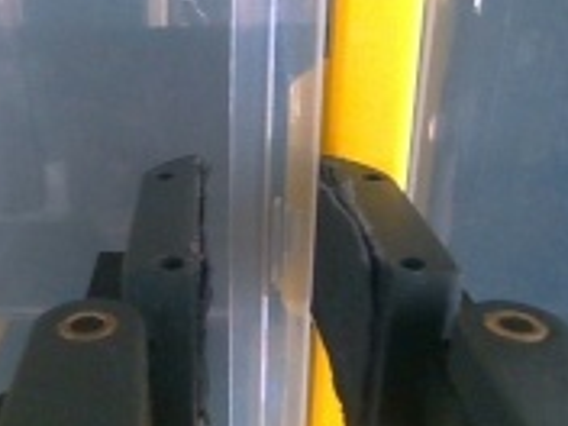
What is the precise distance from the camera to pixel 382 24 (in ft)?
0.32

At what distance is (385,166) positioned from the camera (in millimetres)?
89

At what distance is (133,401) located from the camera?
6.1cm

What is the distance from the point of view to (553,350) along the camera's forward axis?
7.1cm

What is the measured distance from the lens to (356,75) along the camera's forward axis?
94mm

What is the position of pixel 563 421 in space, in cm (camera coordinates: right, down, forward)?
(2.3, 1.7, 6.2)

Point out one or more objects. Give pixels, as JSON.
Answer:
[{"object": "clear drawer lip", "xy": [275, 137]}]

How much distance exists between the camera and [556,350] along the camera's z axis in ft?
0.23

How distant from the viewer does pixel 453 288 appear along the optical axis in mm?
76

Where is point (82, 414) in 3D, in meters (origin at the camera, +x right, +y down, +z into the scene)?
(-0.017, 0.017, 0.058)

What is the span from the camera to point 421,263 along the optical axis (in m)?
0.08
